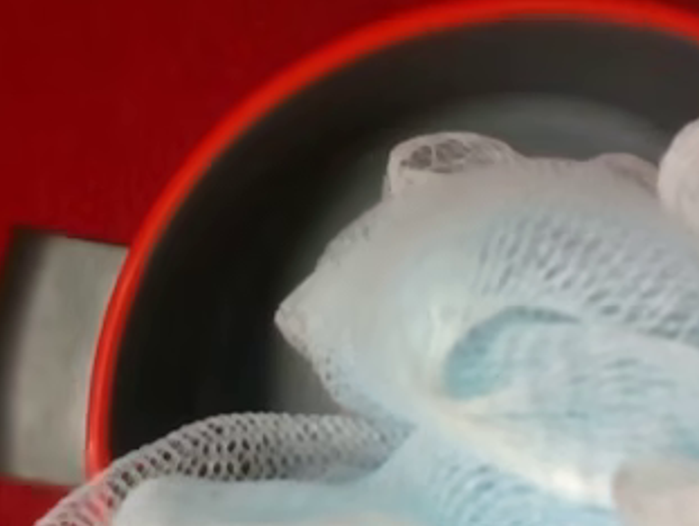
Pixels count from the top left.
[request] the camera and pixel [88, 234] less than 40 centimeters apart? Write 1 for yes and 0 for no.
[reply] 1
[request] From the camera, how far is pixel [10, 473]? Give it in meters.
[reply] It's roughly 0.217 meters from the lens.
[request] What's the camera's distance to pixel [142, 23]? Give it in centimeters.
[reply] Roughly 28.4 centimeters.
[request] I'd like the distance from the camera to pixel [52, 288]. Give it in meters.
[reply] Close to 0.219 meters.
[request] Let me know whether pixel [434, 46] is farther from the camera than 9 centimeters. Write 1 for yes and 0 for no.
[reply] 1
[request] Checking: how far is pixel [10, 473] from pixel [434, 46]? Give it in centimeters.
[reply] Somewhere around 9.6 centimeters.
